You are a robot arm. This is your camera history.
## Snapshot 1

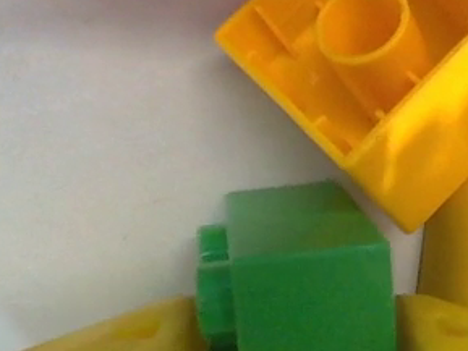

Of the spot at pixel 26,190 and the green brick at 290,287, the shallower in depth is the green brick at 290,287.
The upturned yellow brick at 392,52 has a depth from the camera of 77 mm.
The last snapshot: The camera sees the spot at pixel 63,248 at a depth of 105 mm.
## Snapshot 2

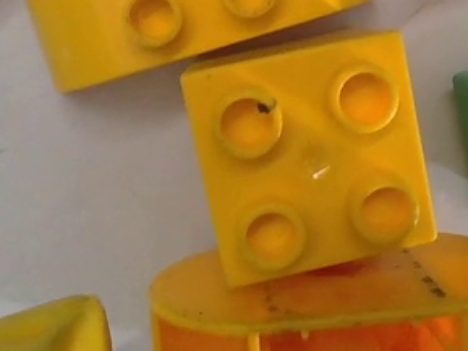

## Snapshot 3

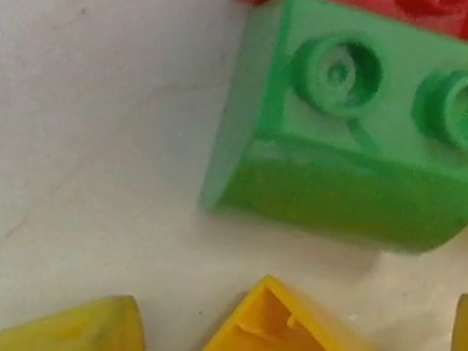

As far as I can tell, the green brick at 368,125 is 69 mm from the camera.
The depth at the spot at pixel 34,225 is 96 mm.
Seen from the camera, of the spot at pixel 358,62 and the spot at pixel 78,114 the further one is the spot at pixel 78,114.
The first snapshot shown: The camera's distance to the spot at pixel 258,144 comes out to 103 mm.
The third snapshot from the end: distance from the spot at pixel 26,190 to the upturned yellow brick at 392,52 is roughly 60 mm
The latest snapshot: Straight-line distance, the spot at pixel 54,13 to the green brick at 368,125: 49 mm.
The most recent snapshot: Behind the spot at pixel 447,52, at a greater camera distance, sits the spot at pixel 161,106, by 26 mm.
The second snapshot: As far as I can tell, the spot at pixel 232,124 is 87 mm from the camera.
